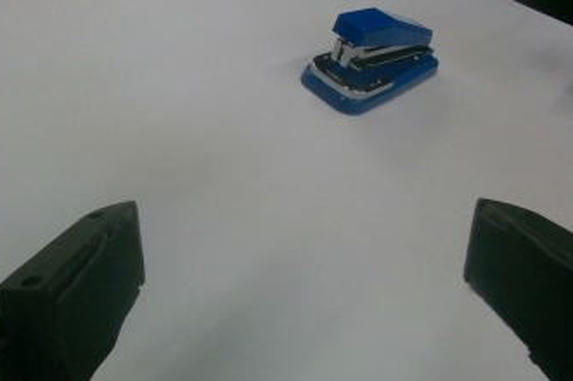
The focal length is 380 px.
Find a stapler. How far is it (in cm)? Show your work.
Position in the image: (379, 61)
Edges: (344, 112), (403, 18)
Size in the image = sqrt((403 - 344)^2 + (112 - 18)^2) = 111 px
Real size: about 8.2 cm
Distance from the camera = focal length * real size / size in the image = 380 * 8.2 / 111 = 28.1 cm
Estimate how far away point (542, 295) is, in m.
0.07
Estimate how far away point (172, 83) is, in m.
0.26
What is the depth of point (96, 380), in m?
0.14
